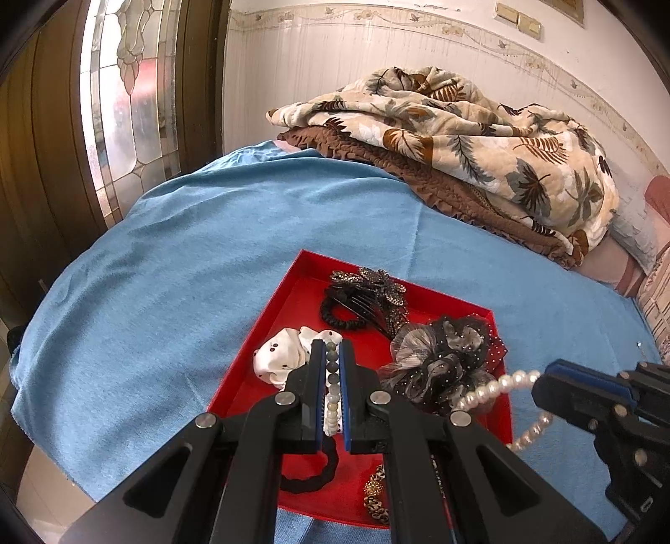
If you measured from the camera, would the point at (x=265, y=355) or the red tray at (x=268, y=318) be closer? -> the point at (x=265, y=355)
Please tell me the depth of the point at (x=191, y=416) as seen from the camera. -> 15.8 cm
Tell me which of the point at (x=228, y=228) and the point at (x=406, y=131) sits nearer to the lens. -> the point at (x=228, y=228)
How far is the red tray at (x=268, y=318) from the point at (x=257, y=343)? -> 2.5 cm
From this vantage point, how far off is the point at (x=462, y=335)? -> 18.7 cm
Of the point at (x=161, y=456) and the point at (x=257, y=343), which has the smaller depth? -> the point at (x=161, y=456)
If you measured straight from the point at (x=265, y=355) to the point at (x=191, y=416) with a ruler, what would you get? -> 8.3 cm
